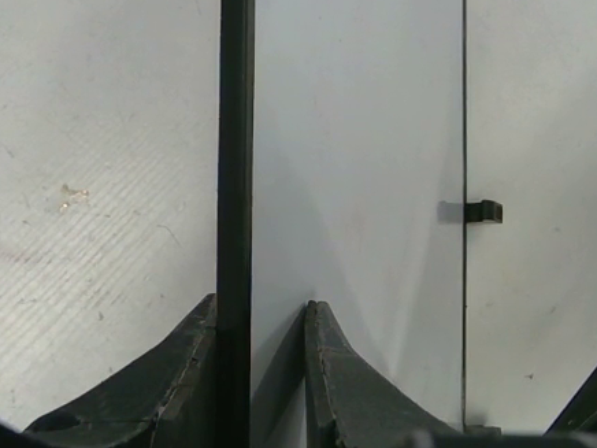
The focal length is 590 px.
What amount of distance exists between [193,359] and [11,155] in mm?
291

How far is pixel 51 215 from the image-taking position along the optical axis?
348 millimetres

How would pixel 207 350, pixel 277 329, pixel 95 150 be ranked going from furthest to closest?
pixel 95 150
pixel 277 329
pixel 207 350

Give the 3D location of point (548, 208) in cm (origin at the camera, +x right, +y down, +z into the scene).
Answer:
(17.8, -1.0, 42.6)

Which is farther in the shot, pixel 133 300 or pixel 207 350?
pixel 133 300

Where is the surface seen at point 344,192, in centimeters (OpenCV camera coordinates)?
(1.4, -0.9, 18.1)

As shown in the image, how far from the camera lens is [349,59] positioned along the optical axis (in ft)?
0.629

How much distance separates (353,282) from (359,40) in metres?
0.082

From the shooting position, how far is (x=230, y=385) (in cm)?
12.0

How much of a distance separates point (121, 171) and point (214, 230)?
0.067m

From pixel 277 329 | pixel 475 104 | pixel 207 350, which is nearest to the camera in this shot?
pixel 207 350

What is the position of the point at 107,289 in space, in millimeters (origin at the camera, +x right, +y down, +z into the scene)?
(-116, 40, 355)

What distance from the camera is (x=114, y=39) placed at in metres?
0.359

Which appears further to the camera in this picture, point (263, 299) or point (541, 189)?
point (541, 189)

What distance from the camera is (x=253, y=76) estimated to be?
13.0 cm

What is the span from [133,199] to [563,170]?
0.299 meters

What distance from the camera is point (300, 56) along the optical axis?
0.510 feet

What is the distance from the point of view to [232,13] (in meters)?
0.126

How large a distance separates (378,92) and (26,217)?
23.0 cm

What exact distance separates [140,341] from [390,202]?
201 mm

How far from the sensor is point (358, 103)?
0.650 ft

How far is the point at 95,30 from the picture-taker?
356 millimetres
